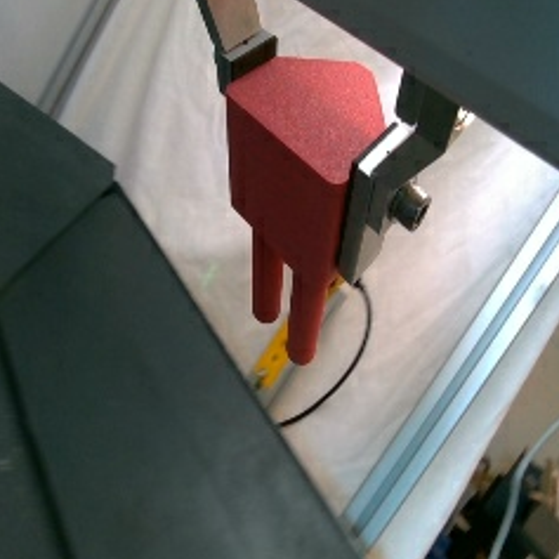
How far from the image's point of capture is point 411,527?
1.307ft

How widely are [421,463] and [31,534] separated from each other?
1.197ft

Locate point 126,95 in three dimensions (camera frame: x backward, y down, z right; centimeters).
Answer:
(-77.3, -29.3, -32.5)

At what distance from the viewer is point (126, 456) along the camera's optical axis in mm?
363

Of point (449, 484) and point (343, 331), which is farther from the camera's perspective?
point (343, 331)

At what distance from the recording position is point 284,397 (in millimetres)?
508

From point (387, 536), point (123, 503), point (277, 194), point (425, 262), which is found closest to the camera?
point (277, 194)

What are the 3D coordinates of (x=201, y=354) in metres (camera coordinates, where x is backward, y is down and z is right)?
(-0.441, 0.068, -0.093)

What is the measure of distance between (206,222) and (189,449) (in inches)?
11.73

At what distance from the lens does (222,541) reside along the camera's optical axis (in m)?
0.335

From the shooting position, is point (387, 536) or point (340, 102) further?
point (387, 536)

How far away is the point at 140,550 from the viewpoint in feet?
1.052

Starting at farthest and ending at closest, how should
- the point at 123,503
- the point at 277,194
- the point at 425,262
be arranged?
the point at 425,262
the point at 123,503
the point at 277,194

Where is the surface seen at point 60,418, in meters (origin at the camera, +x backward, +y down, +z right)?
(-0.373, 0.107, -0.224)

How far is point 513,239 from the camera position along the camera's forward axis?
0.438 meters

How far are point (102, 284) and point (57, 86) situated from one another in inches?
23.20

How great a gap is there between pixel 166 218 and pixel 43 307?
0.766ft

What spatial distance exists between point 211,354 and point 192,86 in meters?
0.435

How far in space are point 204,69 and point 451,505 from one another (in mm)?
663

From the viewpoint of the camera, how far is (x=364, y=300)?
0.498 m

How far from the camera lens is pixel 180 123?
681mm

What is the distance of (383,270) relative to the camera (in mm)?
498

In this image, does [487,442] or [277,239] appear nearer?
[277,239]
